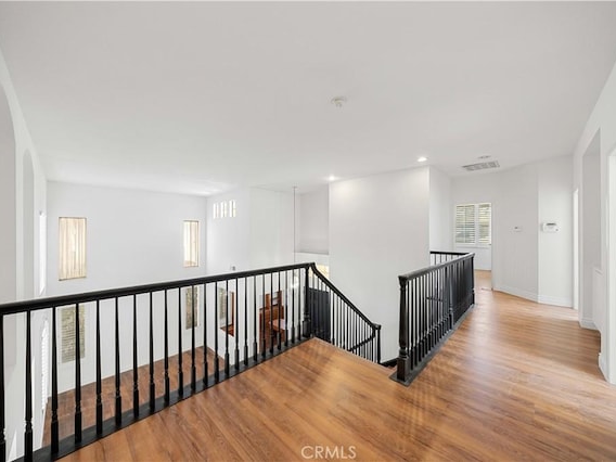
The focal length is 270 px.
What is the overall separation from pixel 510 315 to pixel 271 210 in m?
6.72

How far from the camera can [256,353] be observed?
2.87 m

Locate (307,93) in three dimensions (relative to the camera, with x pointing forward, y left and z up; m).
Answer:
(2.66, 0.01, 1.37)

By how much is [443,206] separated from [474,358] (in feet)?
13.1

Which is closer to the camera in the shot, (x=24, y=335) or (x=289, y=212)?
(x=24, y=335)

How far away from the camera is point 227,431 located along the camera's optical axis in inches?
74.0

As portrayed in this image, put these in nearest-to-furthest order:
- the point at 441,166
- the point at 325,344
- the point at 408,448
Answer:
the point at 408,448, the point at 325,344, the point at 441,166

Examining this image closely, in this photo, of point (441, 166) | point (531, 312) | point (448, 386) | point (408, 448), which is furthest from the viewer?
point (441, 166)

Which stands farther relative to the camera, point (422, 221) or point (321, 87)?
point (422, 221)

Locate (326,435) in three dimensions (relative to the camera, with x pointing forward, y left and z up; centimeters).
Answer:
(184, -13, -142)

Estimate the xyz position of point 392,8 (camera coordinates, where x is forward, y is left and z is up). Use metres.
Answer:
(1.65, -0.52, 1.39)

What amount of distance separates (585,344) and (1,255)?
680 centimetres

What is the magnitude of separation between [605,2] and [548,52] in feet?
1.40

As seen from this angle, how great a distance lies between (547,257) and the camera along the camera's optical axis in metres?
5.38

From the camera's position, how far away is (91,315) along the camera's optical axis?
767cm

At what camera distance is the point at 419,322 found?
2.90 m

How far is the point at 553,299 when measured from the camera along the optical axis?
5257mm

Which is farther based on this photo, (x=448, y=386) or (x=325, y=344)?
(x=325, y=344)

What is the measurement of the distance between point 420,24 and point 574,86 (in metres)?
2.00

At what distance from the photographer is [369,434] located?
72.8 inches

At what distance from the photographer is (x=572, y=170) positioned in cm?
504

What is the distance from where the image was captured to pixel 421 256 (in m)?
5.55

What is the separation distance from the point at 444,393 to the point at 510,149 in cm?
423
